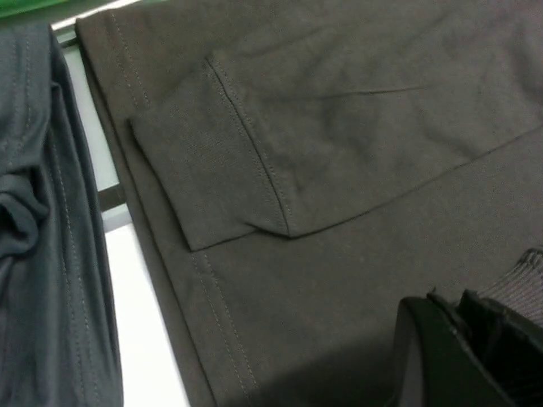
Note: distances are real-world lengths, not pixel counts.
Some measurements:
<question>Calculate the distance from pixel column 153, row 46 to pixel column 156, row 107. A rough figure will do.</question>
<answer>~4 cm.</answer>
<question>Along the viewing direction, how far away is pixel column 478, row 219? A rough figure will do.</question>
<answer>~27 cm.</answer>
<question>At what distance from the camera does pixel column 195, row 69 appear? A rough figure will do.</question>
<answer>~27 cm.</answer>
<question>Depth to pixel column 526, row 168, please. A rough figure will do.</question>
<answer>~28 cm.</answer>
<question>What's the camera's distance to pixel column 100, row 115? A rough figure will do.</question>
<answer>~26 cm.</answer>
<question>what is distance of pixel column 153, row 46 to the camera
A rough figure will do.</question>
<answer>~27 cm.</answer>
<question>Depth to pixel column 156, row 107, please. A rough figure will do.</question>
<answer>~26 cm.</answer>
<question>Please give distance of pixel column 195, row 69 from pixel column 478, row 219. A rough figure will do.</question>
<answer>~17 cm.</answer>
